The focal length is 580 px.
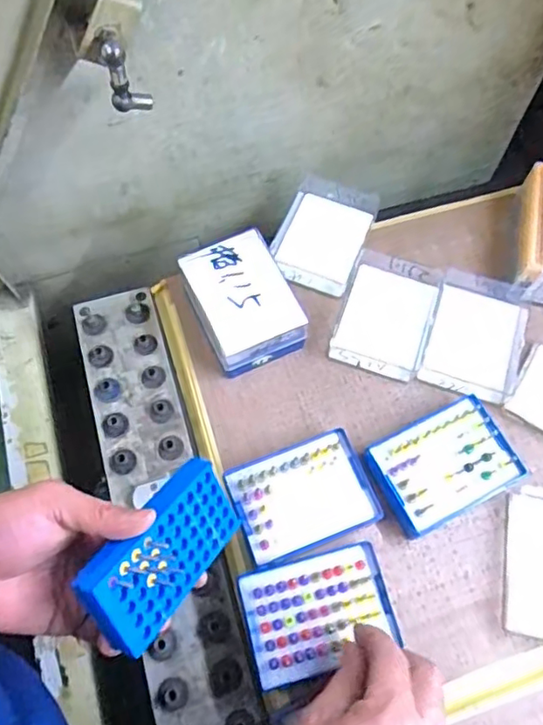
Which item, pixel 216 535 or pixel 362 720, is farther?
pixel 216 535

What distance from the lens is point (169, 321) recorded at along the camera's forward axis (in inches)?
21.61

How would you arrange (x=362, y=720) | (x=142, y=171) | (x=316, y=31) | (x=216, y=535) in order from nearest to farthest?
(x=362, y=720)
(x=216, y=535)
(x=316, y=31)
(x=142, y=171)

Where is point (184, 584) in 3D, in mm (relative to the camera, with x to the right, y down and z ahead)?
(-55, 139, 365)

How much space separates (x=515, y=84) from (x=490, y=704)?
1.883ft

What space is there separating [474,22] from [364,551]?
1.526ft

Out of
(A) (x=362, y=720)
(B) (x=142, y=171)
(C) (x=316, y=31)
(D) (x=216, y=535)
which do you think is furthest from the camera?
(B) (x=142, y=171)

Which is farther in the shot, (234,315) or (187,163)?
(187,163)

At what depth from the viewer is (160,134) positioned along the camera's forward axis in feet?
1.73

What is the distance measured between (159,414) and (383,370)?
0.670ft

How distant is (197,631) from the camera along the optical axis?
0.46 m

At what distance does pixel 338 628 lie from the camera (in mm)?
418

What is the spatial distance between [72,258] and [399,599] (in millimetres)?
477

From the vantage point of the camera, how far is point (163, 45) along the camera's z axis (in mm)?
448

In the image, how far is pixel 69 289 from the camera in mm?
686

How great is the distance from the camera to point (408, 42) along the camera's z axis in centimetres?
51.1

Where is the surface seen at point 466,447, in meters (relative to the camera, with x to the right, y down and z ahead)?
(0.158, 0.069, 0.471)

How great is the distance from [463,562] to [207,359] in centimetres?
27.1

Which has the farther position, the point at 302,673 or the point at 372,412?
the point at 372,412

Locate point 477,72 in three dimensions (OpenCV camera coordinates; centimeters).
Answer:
(20.2, -28.5, 57.2)

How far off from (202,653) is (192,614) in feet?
0.10

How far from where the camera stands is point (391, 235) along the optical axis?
59.0 centimetres

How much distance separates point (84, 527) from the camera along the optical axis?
34.4cm
